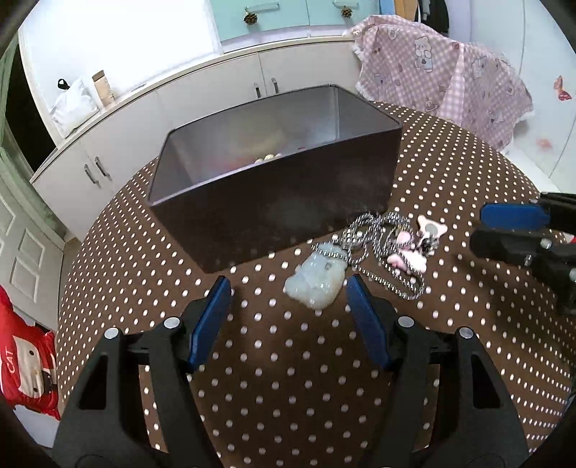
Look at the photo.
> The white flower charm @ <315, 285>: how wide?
approximately 0.028 m
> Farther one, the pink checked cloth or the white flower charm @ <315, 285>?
the pink checked cloth
